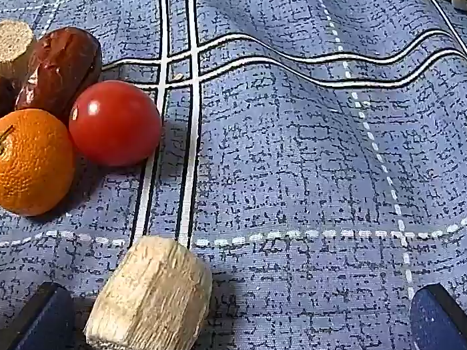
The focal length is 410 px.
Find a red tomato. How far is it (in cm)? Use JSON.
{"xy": [115, 126], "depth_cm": 12.1}
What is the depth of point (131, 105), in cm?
12.3
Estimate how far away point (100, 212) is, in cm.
12.8
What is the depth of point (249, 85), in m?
0.15
